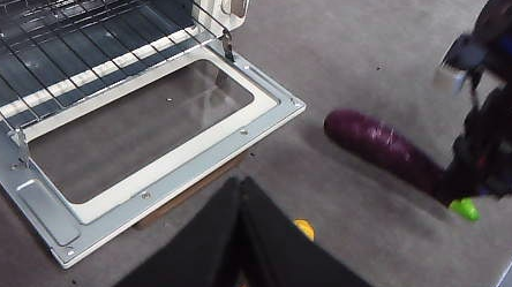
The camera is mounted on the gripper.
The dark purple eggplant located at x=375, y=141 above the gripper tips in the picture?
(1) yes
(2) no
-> 1
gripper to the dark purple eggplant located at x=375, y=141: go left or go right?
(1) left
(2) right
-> 2
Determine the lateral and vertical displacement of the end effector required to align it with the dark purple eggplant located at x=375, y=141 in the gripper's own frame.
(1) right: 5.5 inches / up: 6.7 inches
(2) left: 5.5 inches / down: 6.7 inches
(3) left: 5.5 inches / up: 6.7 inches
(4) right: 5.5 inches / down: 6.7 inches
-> 4
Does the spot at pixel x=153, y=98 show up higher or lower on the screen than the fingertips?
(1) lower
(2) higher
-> 2
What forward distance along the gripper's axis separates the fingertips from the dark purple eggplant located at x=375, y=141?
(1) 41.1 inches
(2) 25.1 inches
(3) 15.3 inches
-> 3
